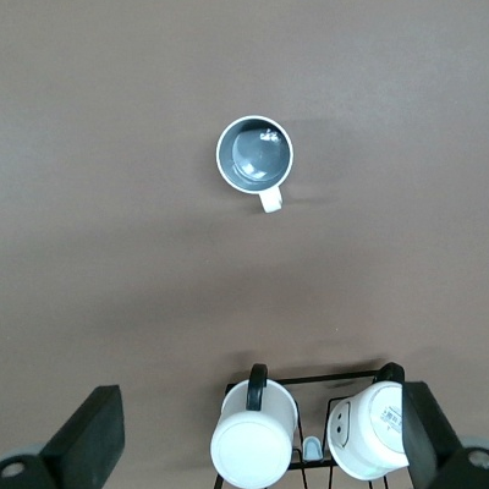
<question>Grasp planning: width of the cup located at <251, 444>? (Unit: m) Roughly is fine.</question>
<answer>0.08 metres</answer>
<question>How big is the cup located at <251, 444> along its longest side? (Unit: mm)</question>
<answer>Best guess, 119 millimetres.</answer>
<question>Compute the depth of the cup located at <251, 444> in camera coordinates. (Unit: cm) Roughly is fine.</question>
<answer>It's roughly 50 centimetres from the lens.</answer>
